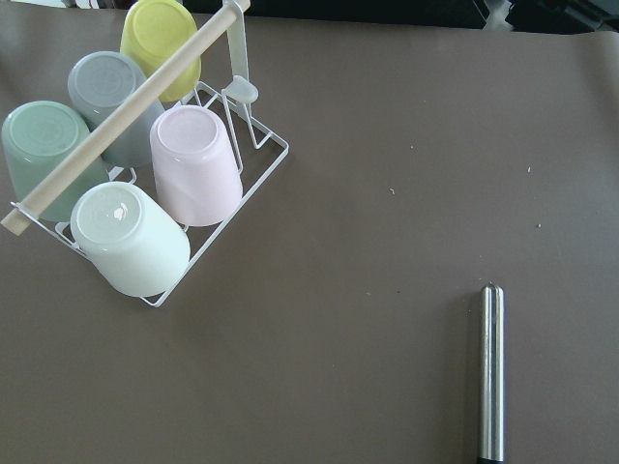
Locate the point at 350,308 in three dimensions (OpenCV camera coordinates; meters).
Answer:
(0.043, 0.078, 0.473)

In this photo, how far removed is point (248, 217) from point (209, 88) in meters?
0.159

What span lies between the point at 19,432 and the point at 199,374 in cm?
16.6

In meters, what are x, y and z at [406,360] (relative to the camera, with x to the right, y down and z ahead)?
(0.100, 0.129, 0.464)

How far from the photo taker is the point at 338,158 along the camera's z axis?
0.523m

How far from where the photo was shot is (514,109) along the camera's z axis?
1.867 feet

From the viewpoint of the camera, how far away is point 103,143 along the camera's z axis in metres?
0.316

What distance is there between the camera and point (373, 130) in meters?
0.539

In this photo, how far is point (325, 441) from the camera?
433mm

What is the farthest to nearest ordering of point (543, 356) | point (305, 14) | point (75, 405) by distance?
1. point (305, 14)
2. point (543, 356)
3. point (75, 405)

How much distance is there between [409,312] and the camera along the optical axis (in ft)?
1.571

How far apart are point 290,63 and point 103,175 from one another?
0.918 feet

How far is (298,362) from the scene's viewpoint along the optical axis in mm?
452

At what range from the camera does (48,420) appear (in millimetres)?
413

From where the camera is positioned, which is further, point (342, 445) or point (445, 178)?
point (445, 178)

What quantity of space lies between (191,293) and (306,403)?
0.159 meters

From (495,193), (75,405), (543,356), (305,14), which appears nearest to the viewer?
(75,405)

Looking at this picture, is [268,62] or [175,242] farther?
[268,62]

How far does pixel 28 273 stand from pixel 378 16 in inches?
19.97

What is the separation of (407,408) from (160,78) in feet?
1.233

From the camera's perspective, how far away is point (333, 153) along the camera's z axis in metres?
0.523

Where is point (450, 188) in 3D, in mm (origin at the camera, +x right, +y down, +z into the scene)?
(164, -55, 528)

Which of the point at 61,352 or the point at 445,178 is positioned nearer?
the point at 61,352
